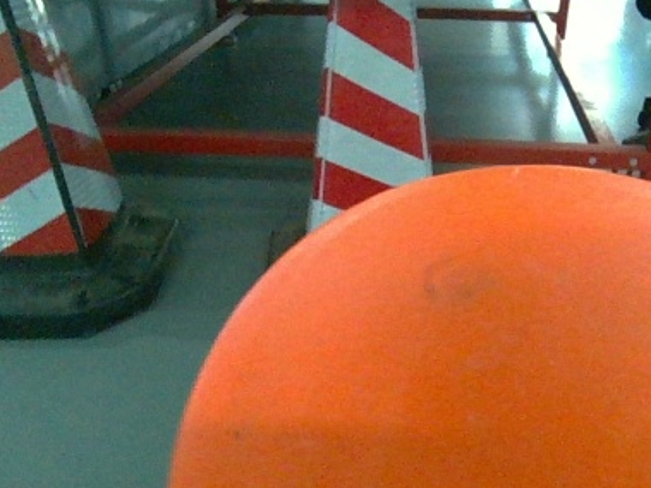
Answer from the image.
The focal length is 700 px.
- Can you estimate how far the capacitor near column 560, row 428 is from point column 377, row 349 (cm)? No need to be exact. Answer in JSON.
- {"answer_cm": 2}
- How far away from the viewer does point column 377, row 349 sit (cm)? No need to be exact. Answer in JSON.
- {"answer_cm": 8}
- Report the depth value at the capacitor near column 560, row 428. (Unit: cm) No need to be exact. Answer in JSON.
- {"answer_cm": 6}
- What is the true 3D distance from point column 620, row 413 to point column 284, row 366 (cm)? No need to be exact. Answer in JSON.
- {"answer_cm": 4}
